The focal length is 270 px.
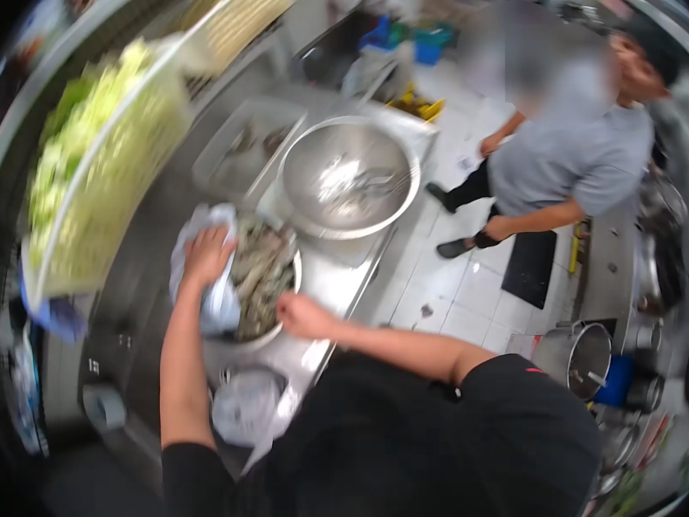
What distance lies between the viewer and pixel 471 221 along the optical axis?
1561mm

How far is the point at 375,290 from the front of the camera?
1.45 metres

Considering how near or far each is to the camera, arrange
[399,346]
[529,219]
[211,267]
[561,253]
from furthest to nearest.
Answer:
1. [561,253]
2. [529,219]
3. [211,267]
4. [399,346]

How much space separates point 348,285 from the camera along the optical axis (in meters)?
0.69

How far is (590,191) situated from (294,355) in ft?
2.83

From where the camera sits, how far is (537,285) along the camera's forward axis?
1.47 metres

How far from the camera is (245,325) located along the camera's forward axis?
21.34 inches

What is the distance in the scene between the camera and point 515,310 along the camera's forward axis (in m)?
1.44

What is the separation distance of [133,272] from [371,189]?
799mm

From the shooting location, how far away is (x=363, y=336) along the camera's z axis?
1.439 ft

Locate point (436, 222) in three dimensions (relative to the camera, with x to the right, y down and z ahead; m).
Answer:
(0.570, -0.221, 1.572)

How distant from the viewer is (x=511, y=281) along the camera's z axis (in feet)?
4.85

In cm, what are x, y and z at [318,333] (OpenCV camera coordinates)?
(-4.7, 13.4, 45.9)

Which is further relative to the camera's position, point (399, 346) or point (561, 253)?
point (561, 253)

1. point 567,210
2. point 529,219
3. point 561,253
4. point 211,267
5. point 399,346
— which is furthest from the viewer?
point 561,253

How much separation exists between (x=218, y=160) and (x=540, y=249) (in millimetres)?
1949

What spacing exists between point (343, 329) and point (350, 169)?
47.7 cm

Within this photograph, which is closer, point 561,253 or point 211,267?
point 211,267

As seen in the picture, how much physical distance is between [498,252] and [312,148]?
1.42 meters

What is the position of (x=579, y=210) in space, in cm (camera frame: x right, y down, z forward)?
(62.4, -12.2, 48.7)

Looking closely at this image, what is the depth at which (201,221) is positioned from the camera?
0.55 m

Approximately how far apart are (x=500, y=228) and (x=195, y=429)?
986 mm
